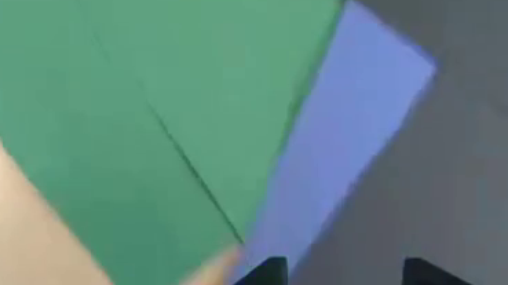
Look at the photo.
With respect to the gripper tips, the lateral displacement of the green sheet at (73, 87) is 73 millimeters left.
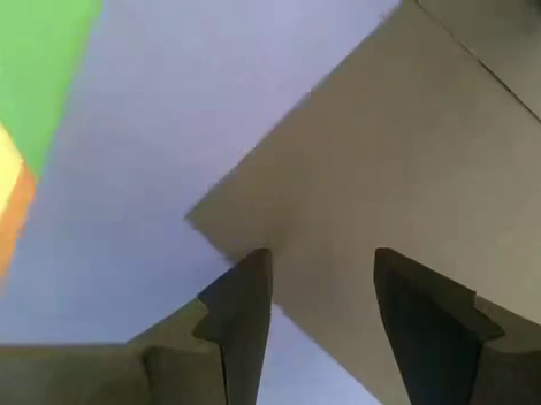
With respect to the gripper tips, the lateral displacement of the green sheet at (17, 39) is 77 millimeters left.
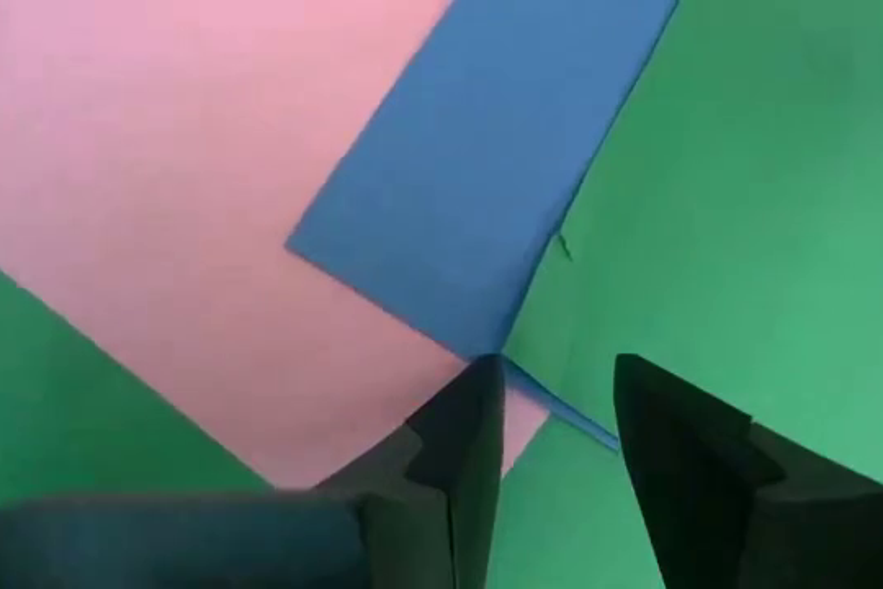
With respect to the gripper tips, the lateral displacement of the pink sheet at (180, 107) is 65 millimeters left.
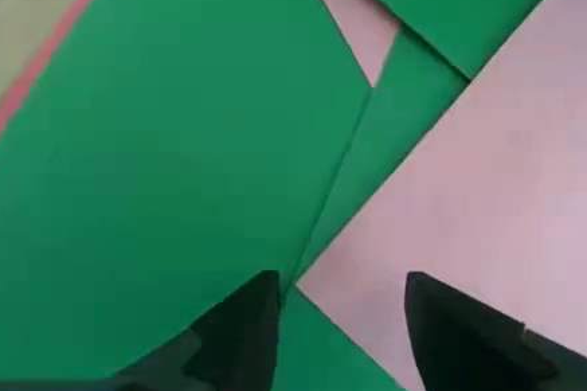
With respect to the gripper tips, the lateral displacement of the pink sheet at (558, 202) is 70 millimeters right.
